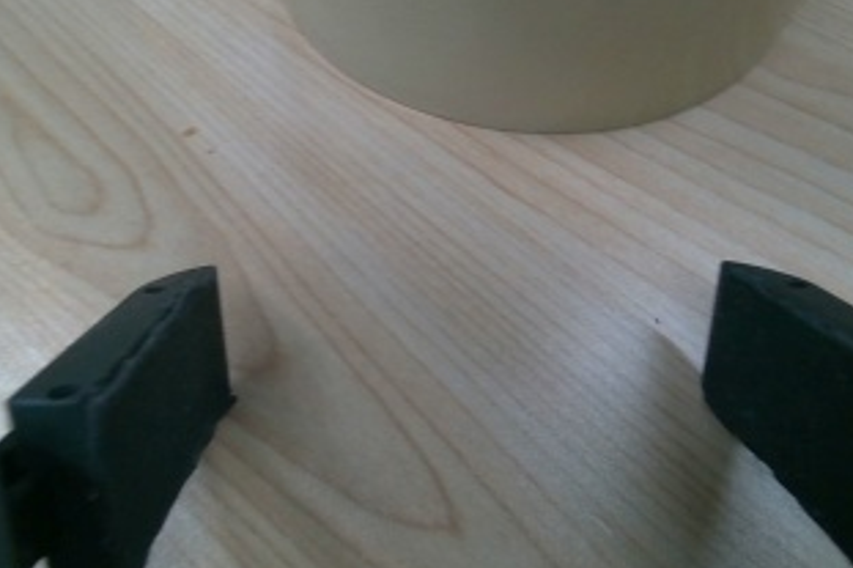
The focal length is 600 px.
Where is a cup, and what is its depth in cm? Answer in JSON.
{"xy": [527, 26], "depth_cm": 10.5}
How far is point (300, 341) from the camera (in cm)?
10.5
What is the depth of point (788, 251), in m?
0.114
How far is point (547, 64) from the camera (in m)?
0.112
